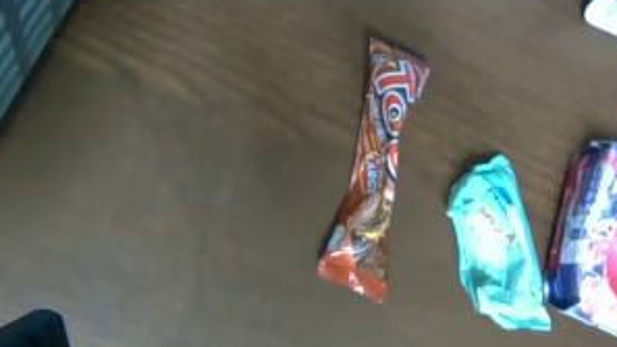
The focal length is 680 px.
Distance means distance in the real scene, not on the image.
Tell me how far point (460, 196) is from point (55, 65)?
0.940 ft

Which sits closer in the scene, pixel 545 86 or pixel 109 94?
pixel 109 94

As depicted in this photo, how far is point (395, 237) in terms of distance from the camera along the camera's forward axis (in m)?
0.477

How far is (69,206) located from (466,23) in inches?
12.53

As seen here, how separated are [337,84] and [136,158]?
5.87 inches

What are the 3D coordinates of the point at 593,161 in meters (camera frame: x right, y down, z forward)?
(0.208, -0.009, 0.474)

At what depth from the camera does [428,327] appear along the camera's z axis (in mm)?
466

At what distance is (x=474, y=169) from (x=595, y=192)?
0.085m

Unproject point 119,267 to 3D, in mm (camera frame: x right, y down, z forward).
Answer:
(-115, 57, 441)

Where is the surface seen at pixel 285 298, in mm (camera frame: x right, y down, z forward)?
(-13, 80, 454)

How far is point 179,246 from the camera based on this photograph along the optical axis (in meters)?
0.450

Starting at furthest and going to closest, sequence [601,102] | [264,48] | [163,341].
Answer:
[601,102] > [264,48] > [163,341]

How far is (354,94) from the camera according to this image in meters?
0.495

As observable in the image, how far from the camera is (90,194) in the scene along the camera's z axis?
1.467 ft

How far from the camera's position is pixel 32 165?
0.445 meters

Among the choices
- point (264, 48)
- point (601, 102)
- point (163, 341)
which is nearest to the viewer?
point (163, 341)

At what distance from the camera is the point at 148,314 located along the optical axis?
43.8cm

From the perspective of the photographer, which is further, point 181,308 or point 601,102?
point 601,102

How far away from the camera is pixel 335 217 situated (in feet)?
1.549

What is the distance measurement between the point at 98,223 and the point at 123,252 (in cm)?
2.4

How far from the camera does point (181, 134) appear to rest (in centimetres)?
46.7

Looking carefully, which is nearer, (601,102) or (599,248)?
(599,248)

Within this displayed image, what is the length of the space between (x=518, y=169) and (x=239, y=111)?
0.699 ft
